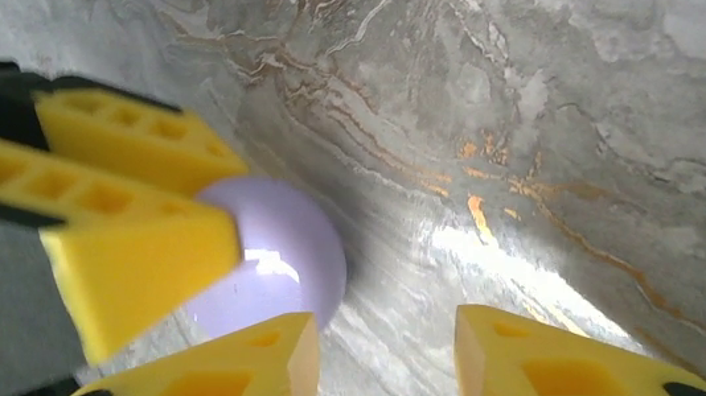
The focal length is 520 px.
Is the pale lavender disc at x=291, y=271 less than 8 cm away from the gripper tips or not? Yes
